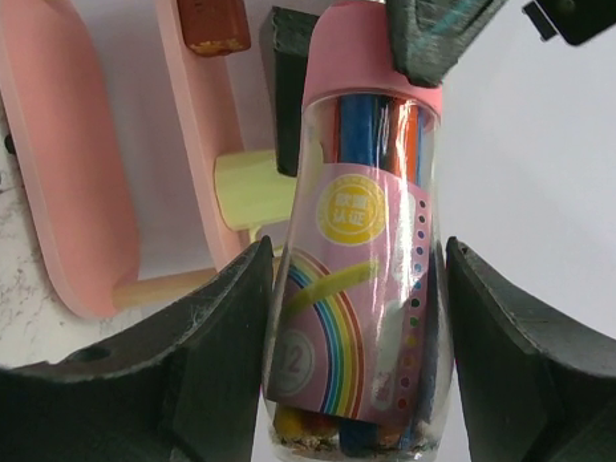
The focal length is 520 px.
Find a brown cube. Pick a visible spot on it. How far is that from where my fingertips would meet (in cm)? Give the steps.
Where the fingertips would meet: pixel (358, 253), depth ≈ 14.9 cm
Brown cube: pixel (213, 13), depth ≈ 50.6 cm
Ahead = object depth − fingertip depth = 50.6 − 14.9 = 35.7 cm
Right of the fingertips ≈ -14.7 cm
Down from the fingertips ≈ -18.4 cm
Straight-line distance = √(ahead² + right² + down²) = √(35.7² + (-14.7)² + (-18.4)²) = 42.8 cm
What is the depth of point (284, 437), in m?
0.11
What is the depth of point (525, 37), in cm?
68.5
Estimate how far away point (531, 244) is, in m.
0.72
